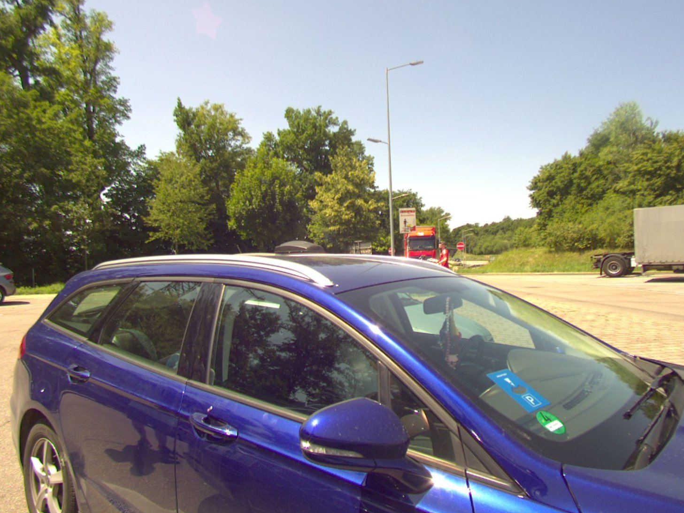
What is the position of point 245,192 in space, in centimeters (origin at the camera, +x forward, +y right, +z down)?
(3492, -729, -472)

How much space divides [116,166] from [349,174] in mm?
24236

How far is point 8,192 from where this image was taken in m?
26.4

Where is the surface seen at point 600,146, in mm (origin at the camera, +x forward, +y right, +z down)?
(49989, 26761, -11145)

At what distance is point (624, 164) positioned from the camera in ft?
150

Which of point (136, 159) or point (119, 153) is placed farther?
point (136, 159)

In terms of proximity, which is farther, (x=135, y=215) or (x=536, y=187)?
(x=536, y=187)

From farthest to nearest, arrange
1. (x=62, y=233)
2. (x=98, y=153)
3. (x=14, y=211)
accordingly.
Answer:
(x=98, y=153)
(x=62, y=233)
(x=14, y=211)

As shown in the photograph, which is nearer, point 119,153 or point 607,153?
point 119,153

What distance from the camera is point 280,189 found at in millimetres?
35292

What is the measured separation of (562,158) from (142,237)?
41229 millimetres

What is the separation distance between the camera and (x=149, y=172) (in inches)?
1620

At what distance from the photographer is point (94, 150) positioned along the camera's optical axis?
111 feet

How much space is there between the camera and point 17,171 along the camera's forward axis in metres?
24.0

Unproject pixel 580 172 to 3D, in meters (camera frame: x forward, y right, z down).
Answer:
(46.07, 22.80, -7.79)

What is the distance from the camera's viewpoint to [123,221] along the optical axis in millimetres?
40238

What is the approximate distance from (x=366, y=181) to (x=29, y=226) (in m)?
17.9

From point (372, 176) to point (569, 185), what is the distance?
30.7m

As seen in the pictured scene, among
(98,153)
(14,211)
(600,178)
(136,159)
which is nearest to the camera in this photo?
(14,211)

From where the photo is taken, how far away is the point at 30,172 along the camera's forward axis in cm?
2526

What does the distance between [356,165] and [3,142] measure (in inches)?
804

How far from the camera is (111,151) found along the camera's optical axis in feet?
116

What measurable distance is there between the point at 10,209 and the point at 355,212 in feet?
59.7
